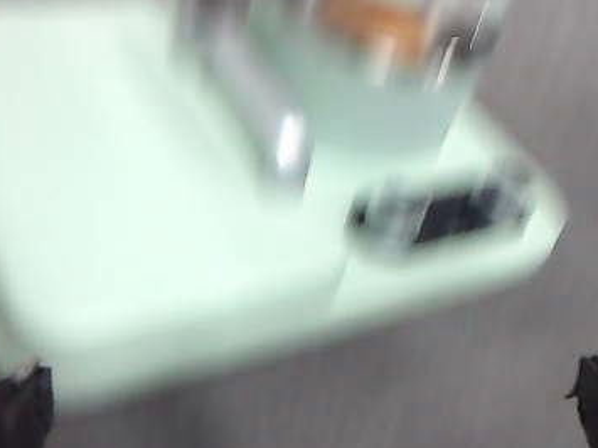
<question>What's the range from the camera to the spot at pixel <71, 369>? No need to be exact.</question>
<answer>roughly 12 inches</answer>
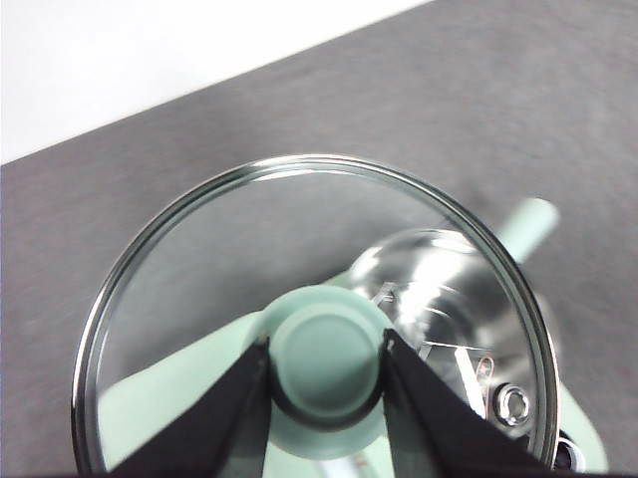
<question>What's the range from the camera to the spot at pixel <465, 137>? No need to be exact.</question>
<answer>roughly 23 inches</answer>
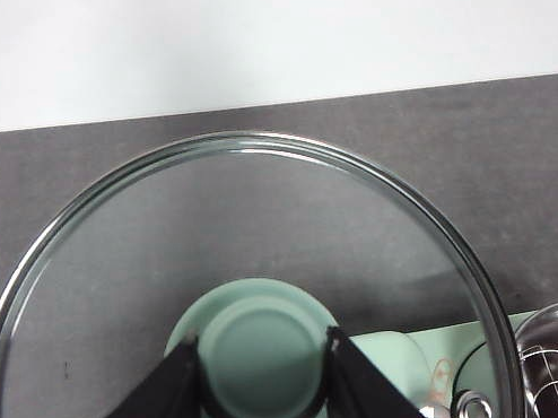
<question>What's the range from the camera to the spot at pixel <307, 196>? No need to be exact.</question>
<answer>roughly 22 inches</answer>
